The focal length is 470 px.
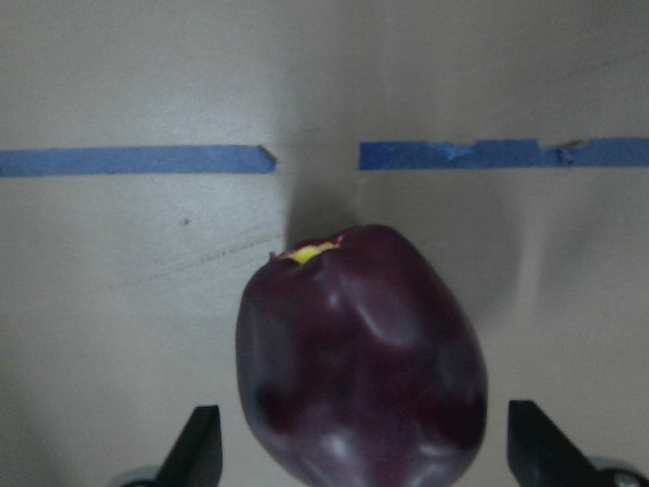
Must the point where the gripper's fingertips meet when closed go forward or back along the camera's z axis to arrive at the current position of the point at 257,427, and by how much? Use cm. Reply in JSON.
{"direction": "back", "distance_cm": 1.8}

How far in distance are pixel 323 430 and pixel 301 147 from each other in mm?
90

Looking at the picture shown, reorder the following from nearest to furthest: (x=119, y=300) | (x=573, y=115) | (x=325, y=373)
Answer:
1. (x=325, y=373)
2. (x=573, y=115)
3. (x=119, y=300)

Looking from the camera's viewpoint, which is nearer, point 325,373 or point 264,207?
point 325,373

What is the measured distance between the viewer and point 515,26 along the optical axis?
139 mm

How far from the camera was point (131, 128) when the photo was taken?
16.1 cm

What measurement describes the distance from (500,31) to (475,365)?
0.100 metres

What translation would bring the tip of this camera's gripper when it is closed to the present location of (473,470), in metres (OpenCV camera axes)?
(0.060, 0.054, 0.072)

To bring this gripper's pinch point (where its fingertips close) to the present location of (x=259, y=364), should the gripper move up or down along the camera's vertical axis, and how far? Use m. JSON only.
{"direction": "up", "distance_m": 0.021}

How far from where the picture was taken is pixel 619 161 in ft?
0.510

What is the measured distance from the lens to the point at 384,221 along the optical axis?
170 millimetres

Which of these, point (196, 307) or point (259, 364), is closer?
point (259, 364)

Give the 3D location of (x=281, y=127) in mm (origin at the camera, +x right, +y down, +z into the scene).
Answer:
(-15, -39, 157)

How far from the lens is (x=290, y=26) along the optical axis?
0.468 feet

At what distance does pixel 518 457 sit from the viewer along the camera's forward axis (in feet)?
0.451

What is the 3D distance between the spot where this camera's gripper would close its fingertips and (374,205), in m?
0.072

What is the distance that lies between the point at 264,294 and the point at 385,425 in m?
0.053

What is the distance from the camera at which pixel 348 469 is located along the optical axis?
0.413 ft

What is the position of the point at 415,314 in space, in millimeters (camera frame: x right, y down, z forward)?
(25, 20, 132)

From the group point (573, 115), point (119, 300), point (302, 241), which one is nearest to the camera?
point (573, 115)

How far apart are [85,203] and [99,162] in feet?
0.061

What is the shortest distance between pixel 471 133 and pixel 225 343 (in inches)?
5.10

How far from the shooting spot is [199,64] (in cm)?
14.9

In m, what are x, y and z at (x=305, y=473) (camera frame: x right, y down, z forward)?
(-0.006, 0.065, 0.134)

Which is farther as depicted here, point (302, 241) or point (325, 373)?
point (302, 241)

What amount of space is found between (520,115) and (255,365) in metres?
0.115

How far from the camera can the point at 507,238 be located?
0.562ft
